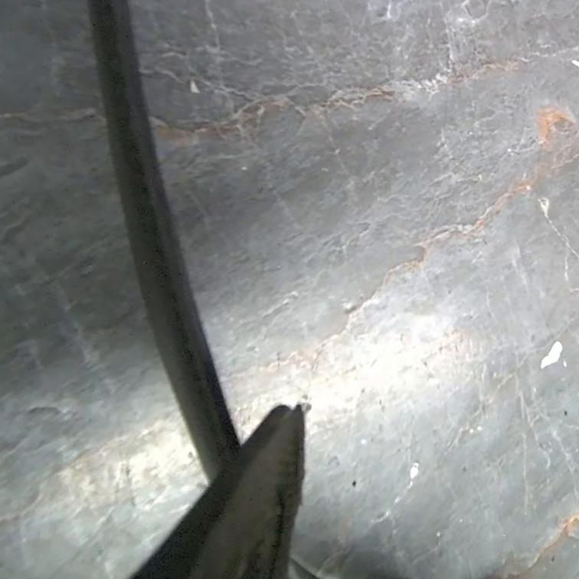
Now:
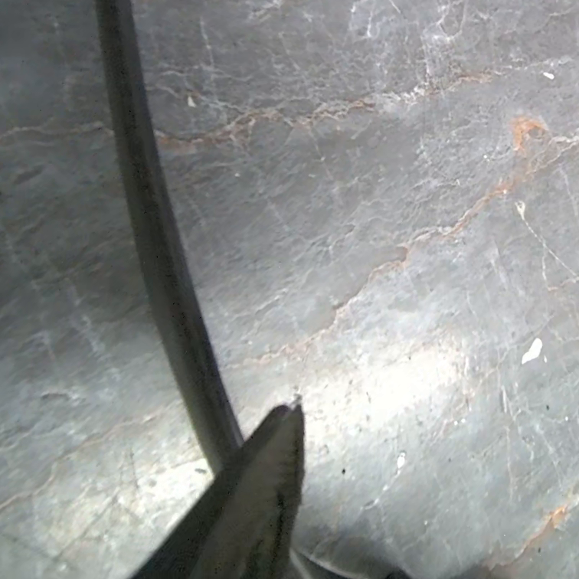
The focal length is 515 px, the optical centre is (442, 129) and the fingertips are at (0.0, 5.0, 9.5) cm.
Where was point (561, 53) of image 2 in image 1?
out of view
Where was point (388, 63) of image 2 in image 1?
[409, 48]
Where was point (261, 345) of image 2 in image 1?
[269, 352]
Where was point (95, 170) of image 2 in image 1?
[86, 162]
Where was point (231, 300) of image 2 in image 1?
[237, 305]
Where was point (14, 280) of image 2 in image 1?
out of view
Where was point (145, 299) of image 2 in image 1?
[141, 304]
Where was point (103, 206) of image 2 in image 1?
[96, 202]
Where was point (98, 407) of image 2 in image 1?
[91, 421]
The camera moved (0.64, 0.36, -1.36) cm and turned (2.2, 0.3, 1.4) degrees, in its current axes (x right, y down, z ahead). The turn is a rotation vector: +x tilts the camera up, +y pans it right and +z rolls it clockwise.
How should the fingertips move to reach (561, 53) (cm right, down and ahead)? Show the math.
Match in image 1: out of view, so can't triangulate
Estimated depth ≈ 22.0 cm
Right of the camera = (x - centre x) · depth / focal length = (561 - 442) · 22.0 / 515 = 5.1 cm
Down from the camera = (y - centre y) · depth / focal length = (53 - 129) · 22.0 / 515 = -3.2 cm
From the fingertips = (right, down, depth) - fingertips = (5.1, -3.2, 22.0) - (0.0, 5.0, 9.5) = (5.1, -8.2, 12.5) cm
Between the fingers? no
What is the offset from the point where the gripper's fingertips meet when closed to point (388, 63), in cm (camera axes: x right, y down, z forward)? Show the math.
Match in image 1: (409, 48)
Lens distortion: small
Corrected for the turn = (409, 48) rotated by (-2.2, -0.3, -1.4) degrees = (405, 69)
Parallax in x = 405 - 388 = 17 px
Pixels from centre = 405 - 442 = -37 px
Depth = (focal length · move right - pixels from centre · move ahead) / parallax = (515 · 0.64 - (-37) · (-1.36)) / 17 = (329.6 - 50.32) / 17 = 279.28 / 17 = 16.4 cm
Right of the camera = (x - centre x) · depth / focal length = (388 - 442) · 16.4 / 515 = -1.7 cm
Down from the camera = (y - centre y) · depth / focal length = (63 - 129) · 16.4 / 515 = -2.1 cm
From the fingertips = (right, down, depth) - fingertips = (-1.7, -2.1, 16.4) - (0.0, 5.0, 9.5) = (-1.7, -7.1, 6.9) cm
Between the fingers? no
